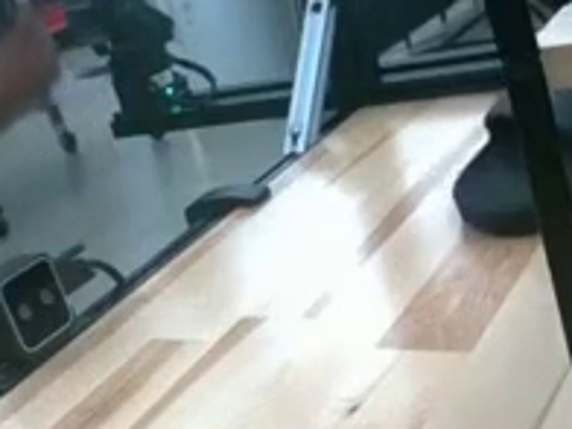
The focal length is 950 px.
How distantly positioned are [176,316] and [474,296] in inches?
6.42

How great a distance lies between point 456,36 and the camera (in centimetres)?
87.7

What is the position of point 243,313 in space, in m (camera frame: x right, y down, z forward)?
(-0.024, 0.054, 0.509)

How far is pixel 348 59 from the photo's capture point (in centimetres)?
83.8

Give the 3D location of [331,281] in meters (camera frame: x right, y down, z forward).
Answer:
(0.023, 0.037, 0.520)

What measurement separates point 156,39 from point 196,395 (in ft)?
1.940

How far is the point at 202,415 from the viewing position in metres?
0.415

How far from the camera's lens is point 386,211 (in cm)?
60.5

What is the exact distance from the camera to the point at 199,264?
59.2cm

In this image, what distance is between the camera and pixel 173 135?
956 mm

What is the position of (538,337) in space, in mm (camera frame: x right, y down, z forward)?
(106, 53, 415)

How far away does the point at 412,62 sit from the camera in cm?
85.7

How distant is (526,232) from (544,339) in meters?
0.122

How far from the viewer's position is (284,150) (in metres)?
0.777

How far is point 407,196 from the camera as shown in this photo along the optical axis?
2.032 ft
